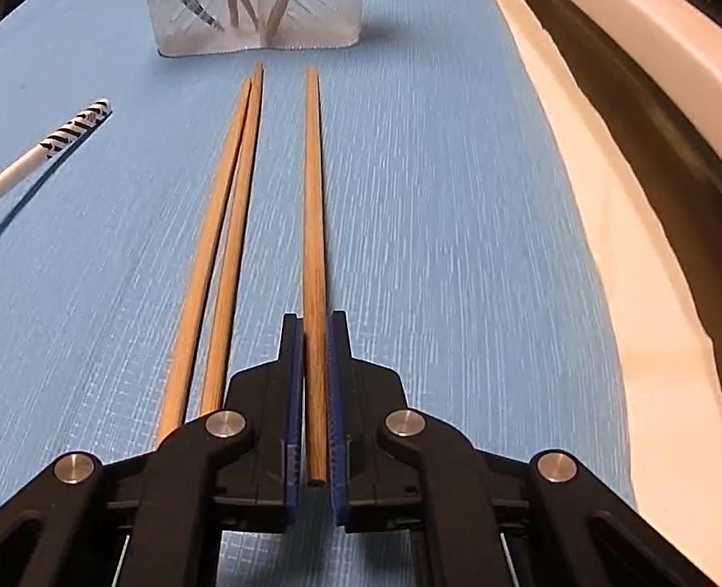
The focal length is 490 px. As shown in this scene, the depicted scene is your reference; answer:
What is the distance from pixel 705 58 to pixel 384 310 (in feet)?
0.811

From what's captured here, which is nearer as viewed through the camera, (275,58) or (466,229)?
(466,229)

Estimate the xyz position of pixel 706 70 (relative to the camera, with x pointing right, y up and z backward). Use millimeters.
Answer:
(208, 117, -211)

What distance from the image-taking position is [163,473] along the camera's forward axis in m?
0.067

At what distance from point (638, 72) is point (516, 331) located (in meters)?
0.248

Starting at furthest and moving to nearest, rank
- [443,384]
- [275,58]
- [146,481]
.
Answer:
[275,58] > [443,384] > [146,481]

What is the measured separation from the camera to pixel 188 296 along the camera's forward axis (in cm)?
16.9

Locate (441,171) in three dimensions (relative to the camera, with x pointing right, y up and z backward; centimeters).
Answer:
(3.8, 5.6, -22.1)

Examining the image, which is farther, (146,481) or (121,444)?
(121,444)

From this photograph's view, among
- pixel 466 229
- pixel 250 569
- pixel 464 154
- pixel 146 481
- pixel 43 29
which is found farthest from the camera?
pixel 43 29

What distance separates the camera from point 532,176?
8.74 inches

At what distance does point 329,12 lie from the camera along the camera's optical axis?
27.4 centimetres

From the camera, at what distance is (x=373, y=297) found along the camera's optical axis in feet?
0.582

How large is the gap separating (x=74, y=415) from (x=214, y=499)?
0.104 meters

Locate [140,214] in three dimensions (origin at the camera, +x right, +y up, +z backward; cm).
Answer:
(-9.6, 3.2, -19.5)

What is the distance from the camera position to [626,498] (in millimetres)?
134

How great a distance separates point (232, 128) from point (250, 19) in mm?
100

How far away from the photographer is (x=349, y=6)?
273mm

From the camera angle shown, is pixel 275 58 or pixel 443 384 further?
pixel 275 58

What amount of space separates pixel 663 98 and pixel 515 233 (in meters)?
0.181

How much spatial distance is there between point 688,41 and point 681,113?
0.153 ft

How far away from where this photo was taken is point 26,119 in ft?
0.773

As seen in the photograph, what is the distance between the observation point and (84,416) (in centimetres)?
14.1
